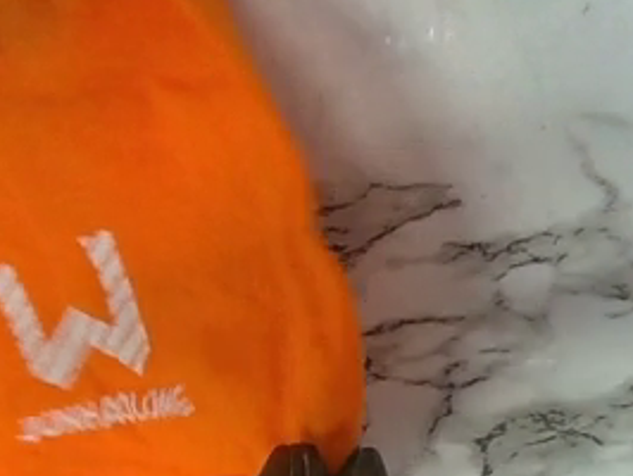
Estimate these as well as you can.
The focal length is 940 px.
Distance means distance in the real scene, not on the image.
[INFO] dist the point at [469, 239] to the point at [531, 391]: 0.03 meters
[INFO] the point at [543, 51] distance to camera: 0.15 meters
[INFO] camera range to the point at [5, 227]: 0.18 meters
[INFO] distance from camera to the point at [531, 391]: 0.17 meters
